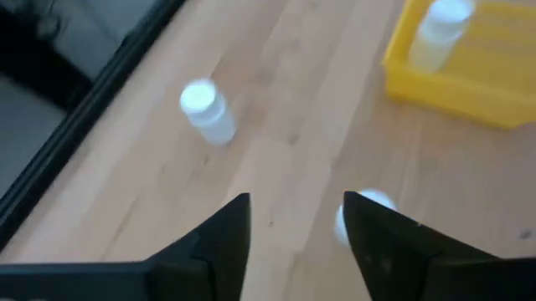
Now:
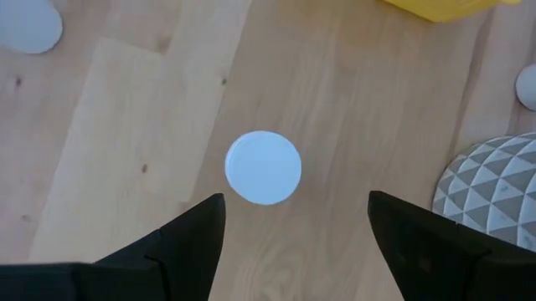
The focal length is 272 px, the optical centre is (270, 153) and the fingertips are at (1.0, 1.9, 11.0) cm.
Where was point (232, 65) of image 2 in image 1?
[339, 154]
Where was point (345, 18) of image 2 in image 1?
[425, 126]
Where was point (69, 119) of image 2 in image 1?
[230, 184]
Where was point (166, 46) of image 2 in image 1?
[294, 141]
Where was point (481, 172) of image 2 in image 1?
out of view
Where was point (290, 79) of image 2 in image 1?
[382, 166]
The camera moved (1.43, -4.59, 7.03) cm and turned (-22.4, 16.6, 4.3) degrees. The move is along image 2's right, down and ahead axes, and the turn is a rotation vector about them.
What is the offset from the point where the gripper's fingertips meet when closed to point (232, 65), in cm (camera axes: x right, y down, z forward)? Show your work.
Same point in image 1: (339, 154)
Lens distortion: small
With the camera's turn undone = (339, 154) rotated by (22.4, -16.6, -4.3) degrees = (256, 41)
Disparity in x = 256 - 232 = 24 px
Pixels from centre = 256 - 270 = -14 px
Depth = (focal length * move right - pixels from centre * move ahead) / disparity = (272 * 1.43 - (-14) * 7.03) / 24 = (388.96 - (-98.42)) / 24 = 487.38 / 24 = 20.3 cm
Right of the camera = (x - centre x) * depth / focal length = (232 - 270) * 20.3 / 272 = -2.8 cm
Down from the camera = (y - centre y) * depth / focal length = (65 - 153) * 20.3 / 272 = -6.6 cm
Offset = (right, down, depth) - fingertips = (-2.8, -6.6, 20.3) - (1.0, 1.9, 11.0) = (-3.8, -8.5, 9.3) cm
If I closed now, would that point be between the fingertips? no
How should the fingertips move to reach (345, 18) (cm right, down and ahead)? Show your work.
Same point in image 1: (425, 126)
Lens distortion: small
With the camera's turn undone = (425, 126) rotated by (22.4, -16.6, -4.3) degrees = (338, 9)
Disparity in y = 9 - 18 = -9 px, too small to triangulate
Estimated depth ~ 21.6 cm
Right of the camera = (x - centre x) * depth / focal length = (345 - 270) * 21.6 / 272 = 6.0 cm
Down from the camera = (y - centre y) * depth / focal length = (18 - 153) * 21.6 / 272 = -10.7 cm
Offset = (right, down, depth) - fingertips = (6.0, -10.7, 21.6) - (1.0, 1.9, 11.0) = (5.0, -12.6, 10.6) cm
If I closed now, would that point be between the fingertips? no
